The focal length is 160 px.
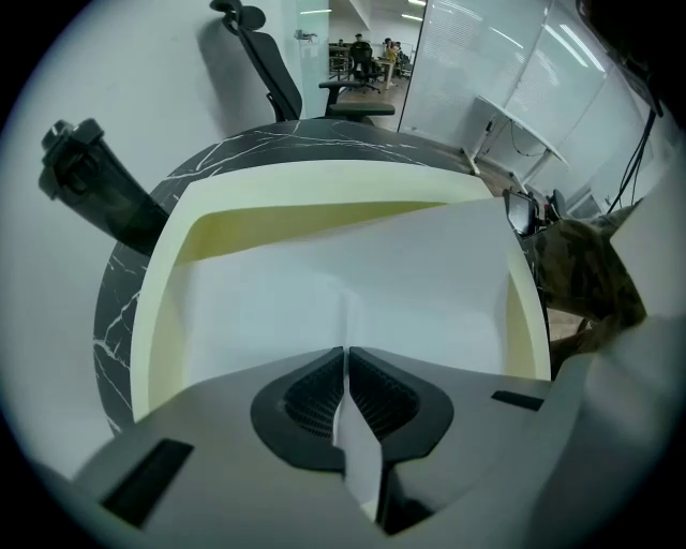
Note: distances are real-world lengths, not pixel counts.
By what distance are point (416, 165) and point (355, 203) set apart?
8.3 cm

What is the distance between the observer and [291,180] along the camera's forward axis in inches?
4.49

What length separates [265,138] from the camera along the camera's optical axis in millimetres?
246

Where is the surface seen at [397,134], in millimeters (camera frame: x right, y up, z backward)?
(104, 273, -252)

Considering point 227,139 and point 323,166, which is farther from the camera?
point 227,139

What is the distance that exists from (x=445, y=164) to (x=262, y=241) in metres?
0.32

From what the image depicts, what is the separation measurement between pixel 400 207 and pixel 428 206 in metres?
0.02

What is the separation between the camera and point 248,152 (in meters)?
0.23

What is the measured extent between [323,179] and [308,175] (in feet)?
0.05

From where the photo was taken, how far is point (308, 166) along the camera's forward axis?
0.399 ft

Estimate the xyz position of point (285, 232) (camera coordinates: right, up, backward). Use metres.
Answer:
(-0.051, 0.035, -0.133)

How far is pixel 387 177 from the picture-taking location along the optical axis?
0.390 ft

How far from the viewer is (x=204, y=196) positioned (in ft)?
0.35

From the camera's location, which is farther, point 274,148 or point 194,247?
point 274,148

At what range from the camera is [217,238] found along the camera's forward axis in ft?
0.42

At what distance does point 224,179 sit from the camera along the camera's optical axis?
4.57 inches

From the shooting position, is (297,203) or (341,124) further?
(341,124)
